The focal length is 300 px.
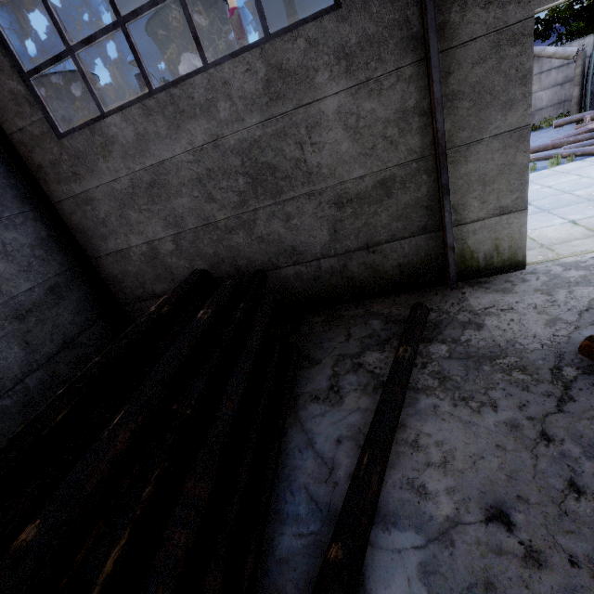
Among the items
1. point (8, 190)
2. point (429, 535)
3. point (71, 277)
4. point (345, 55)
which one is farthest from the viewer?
point (71, 277)

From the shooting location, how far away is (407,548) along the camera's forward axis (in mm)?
2629

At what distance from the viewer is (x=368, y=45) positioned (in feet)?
14.4

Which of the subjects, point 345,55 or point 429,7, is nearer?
point 429,7

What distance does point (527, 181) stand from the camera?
16.2 ft

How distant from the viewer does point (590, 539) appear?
2.33 m

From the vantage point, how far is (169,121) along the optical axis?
17.4ft

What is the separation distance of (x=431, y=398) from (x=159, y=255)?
6.06 metres

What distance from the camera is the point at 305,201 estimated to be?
5645 millimetres

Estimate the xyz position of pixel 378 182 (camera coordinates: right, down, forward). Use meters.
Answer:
(1.45, -2.04, 5.29)

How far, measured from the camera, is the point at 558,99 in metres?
17.2

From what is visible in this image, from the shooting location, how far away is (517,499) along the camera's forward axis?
8.82ft

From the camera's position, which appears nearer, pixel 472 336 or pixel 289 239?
pixel 472 336

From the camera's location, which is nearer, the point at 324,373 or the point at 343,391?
the point at 343,391

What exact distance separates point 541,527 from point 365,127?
5395 millimetres

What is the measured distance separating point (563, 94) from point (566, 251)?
1830cm

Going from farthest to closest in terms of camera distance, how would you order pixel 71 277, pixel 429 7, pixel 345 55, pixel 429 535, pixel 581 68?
pixel 581 68, pixel 71 277, pixel 345 55, pixel 429 7, pixel 429 535

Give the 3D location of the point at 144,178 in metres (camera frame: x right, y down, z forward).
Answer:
(-3.03, -2.35, 5.89)

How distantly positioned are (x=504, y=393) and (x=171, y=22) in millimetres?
110258

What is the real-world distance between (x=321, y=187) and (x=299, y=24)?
7.71 feet

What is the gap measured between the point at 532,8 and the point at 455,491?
19.9 feet

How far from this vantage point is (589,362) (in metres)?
3.62

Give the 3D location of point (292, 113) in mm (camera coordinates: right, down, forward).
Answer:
(-70, -3067, 4969)
